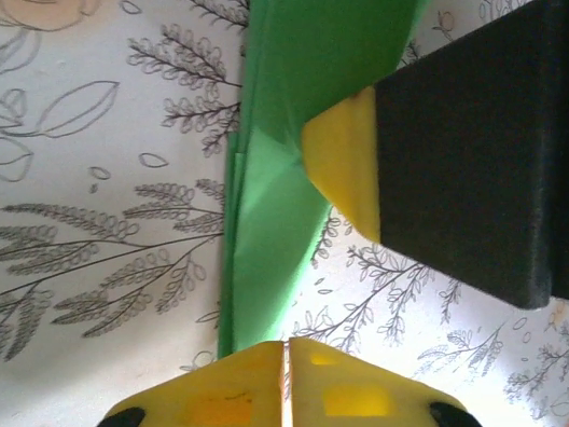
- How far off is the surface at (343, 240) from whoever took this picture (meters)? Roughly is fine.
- Roughly 0.14m
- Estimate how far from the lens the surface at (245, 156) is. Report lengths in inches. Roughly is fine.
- Roughly 5in
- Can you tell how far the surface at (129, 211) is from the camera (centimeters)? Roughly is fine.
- Roughly 11cm
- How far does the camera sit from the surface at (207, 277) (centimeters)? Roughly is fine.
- Roughly 12cm
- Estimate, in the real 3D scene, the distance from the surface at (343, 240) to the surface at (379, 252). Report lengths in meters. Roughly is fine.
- Roughly 0.02m
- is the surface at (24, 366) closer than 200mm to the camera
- Yep
